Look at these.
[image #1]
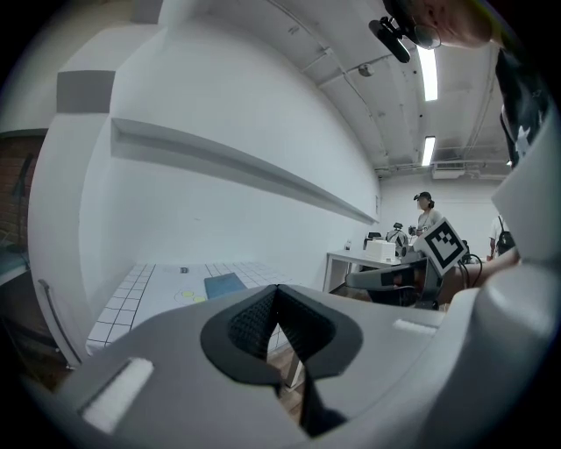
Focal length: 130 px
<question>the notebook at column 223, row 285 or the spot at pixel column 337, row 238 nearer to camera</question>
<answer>The notebook at column 223, row 285.</answer>
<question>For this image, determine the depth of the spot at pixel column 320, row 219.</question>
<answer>1.54 m.</answer>
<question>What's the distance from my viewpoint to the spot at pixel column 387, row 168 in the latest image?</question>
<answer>3.22 m.</answer>
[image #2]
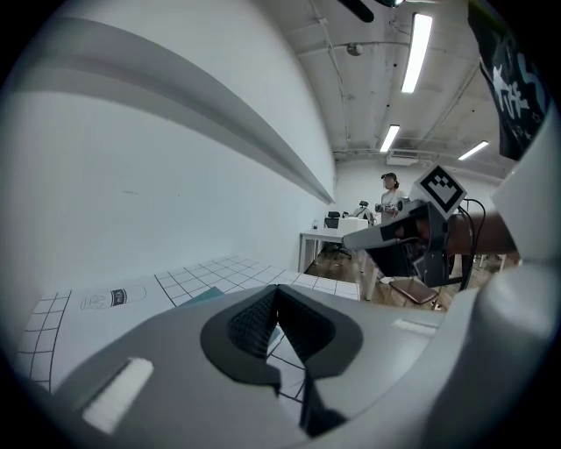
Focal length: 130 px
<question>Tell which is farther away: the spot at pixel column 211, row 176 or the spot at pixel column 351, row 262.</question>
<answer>The spot at pixel column 351, row 262.</answer>
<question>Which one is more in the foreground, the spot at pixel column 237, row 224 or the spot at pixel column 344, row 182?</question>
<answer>The spot at pixel column 237, row 224.</answer>
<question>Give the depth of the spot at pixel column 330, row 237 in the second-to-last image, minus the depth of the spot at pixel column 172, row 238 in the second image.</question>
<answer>1.32 m.</answer>
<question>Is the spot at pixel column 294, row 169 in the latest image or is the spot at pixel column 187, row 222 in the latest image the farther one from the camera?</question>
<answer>The spot at pixel column 294, row 169 in the latest image.</answer>
